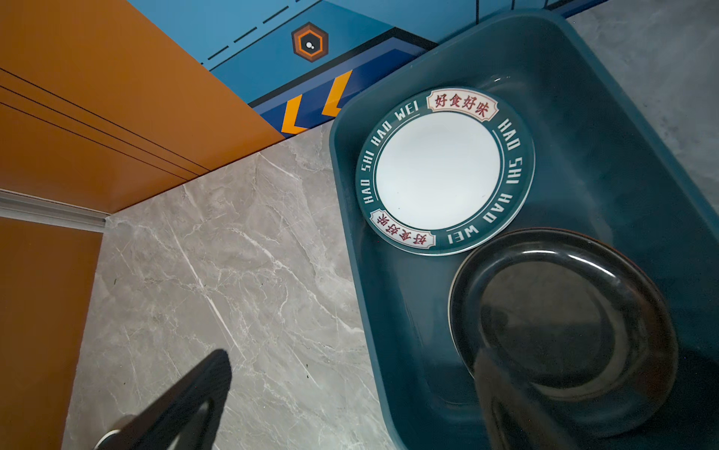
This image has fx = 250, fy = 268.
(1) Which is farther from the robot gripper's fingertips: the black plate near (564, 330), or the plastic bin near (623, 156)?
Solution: The plastic bin.
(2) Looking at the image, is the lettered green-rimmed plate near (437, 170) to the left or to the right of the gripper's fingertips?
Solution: Right.
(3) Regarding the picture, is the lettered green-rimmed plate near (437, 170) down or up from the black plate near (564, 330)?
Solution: Up.
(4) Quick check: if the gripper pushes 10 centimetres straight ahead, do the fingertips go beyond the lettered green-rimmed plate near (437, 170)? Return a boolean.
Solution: False
